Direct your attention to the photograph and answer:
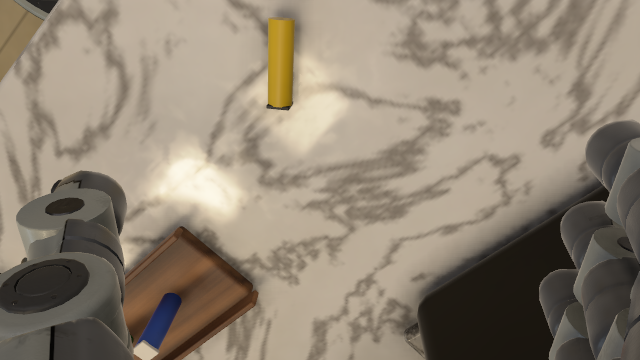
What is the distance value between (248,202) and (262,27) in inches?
8.10

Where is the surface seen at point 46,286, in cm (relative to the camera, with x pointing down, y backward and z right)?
(2.3, -9.3, -6.0)

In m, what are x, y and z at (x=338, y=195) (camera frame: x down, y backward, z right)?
(0.019, -0.513, 0.022)

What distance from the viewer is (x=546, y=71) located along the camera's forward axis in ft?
1.432

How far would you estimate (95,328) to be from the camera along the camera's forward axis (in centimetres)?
8.8

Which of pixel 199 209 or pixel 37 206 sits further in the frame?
pixel 199 209

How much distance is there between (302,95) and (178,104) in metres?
0.139

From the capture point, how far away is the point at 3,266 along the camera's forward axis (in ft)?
1.933

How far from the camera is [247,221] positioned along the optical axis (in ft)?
1.757

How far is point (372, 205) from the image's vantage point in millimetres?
516

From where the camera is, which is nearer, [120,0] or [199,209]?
[120,0]

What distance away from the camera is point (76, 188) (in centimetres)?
14.3

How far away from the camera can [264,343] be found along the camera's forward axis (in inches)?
24.70

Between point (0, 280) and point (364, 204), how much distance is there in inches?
17.23

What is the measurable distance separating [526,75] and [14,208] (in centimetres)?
62.9

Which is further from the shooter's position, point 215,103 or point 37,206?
point 215,103

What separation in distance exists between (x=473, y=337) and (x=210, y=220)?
332 mm

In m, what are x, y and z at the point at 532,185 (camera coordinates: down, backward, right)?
(0.006, -0.493, 0.246)

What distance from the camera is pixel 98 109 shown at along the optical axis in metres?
0.481

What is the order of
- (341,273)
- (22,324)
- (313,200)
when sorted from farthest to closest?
(341,273), (313,200), (22,324)

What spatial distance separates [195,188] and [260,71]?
0.167 m

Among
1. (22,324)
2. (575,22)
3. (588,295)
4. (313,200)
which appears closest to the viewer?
(22,324)

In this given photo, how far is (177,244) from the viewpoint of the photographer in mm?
532
